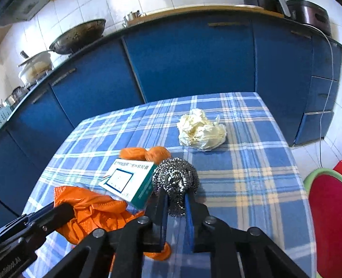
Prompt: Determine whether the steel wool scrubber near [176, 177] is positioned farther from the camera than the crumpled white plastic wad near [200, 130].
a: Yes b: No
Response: b

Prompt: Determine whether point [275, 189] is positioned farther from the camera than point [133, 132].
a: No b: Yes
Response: a

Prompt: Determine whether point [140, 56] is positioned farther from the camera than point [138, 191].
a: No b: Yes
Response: b

